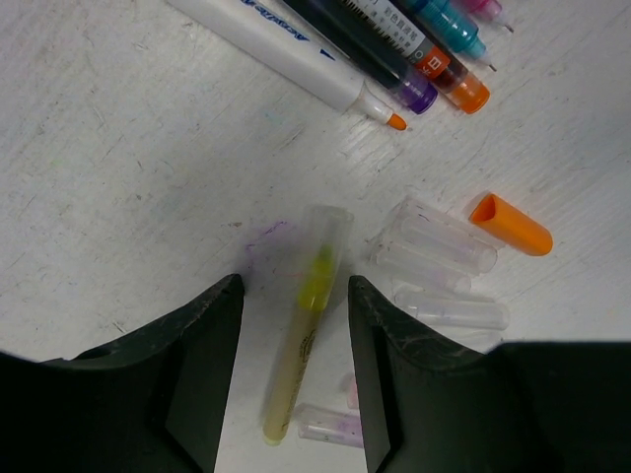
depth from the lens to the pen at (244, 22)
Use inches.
4.1 inches
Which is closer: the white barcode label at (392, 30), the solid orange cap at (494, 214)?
The white barcode label
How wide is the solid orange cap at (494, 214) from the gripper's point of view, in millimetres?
12 millimetres
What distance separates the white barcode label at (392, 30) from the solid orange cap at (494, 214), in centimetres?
7.1 centimetres
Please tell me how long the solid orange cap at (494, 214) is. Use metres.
0.032 metres
